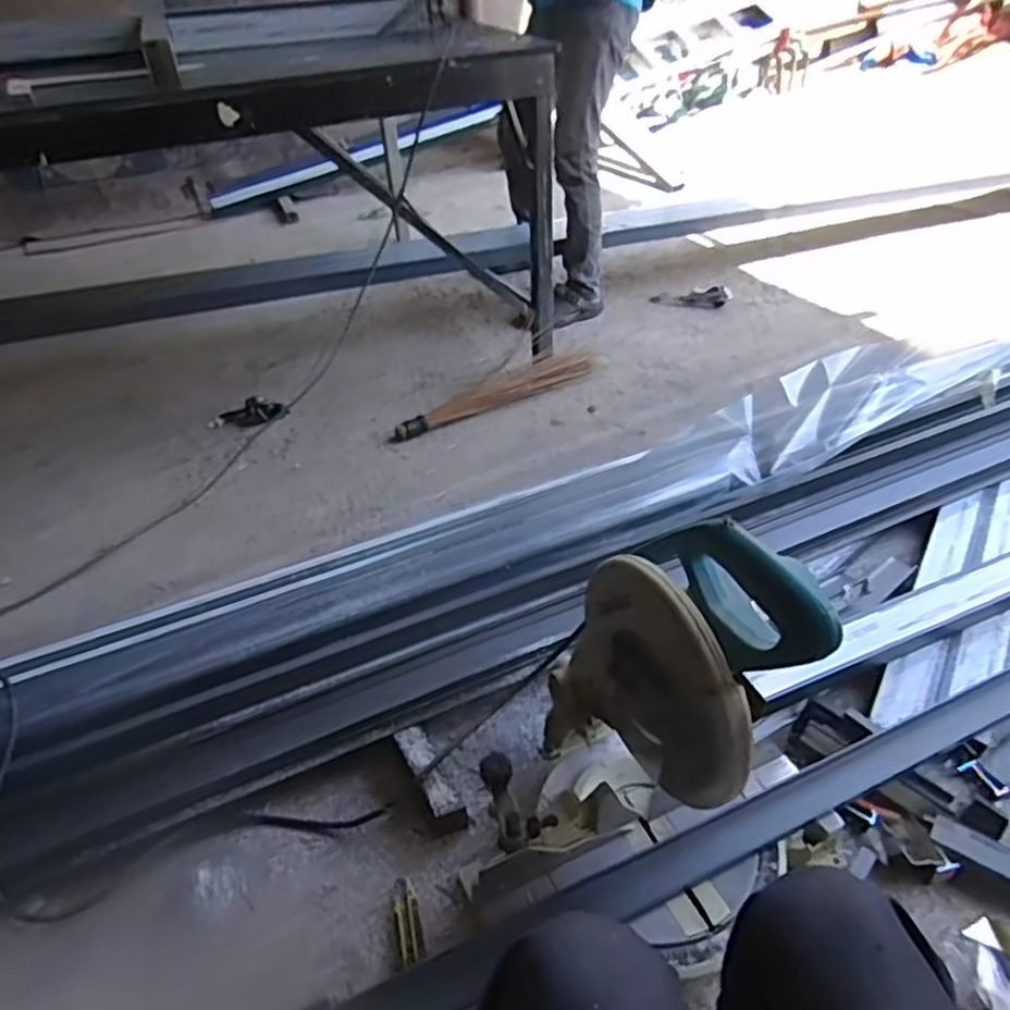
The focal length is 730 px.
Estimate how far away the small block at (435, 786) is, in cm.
104.7
